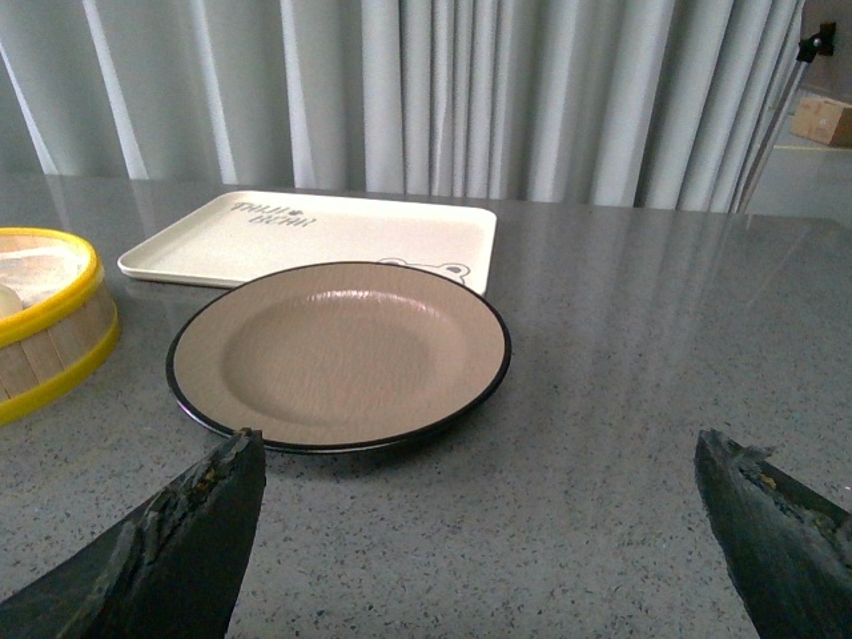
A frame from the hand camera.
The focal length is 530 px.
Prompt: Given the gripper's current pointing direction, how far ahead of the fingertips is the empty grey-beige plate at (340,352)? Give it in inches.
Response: 9.8 inches

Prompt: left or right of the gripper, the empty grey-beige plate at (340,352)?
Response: left

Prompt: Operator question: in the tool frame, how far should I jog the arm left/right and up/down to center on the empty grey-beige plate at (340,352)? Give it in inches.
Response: left by 2.8 inches, down by 5.5 inches

